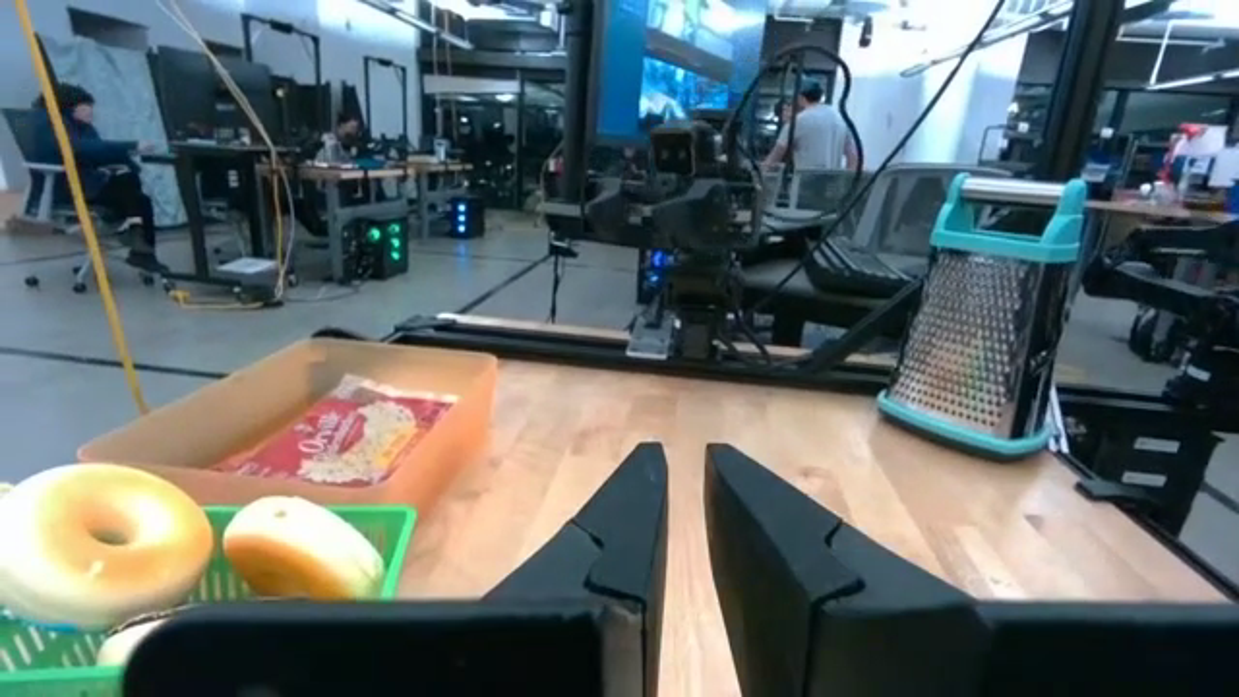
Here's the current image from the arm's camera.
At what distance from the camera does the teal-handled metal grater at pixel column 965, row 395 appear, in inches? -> Roughly 23.5 in.
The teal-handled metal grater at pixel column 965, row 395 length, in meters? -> Roughly 0.250 m.
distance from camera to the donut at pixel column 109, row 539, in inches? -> Roughly 11.0 in.
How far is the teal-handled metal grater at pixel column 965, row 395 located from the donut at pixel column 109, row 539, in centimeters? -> Roughly 64.4 cm.
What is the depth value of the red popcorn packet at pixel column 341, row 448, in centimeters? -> Roughly 44.4 cm.
